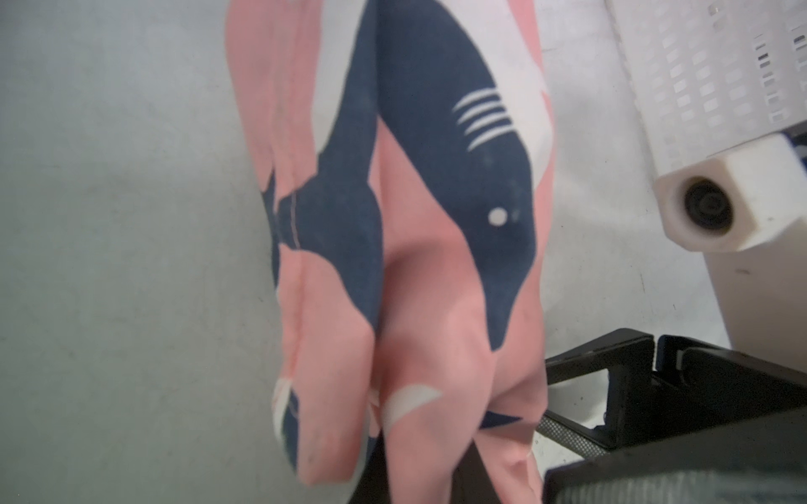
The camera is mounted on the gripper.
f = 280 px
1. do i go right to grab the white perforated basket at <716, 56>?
yes
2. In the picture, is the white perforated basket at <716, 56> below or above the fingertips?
above
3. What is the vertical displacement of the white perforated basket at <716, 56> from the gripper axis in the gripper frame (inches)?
up 4.4
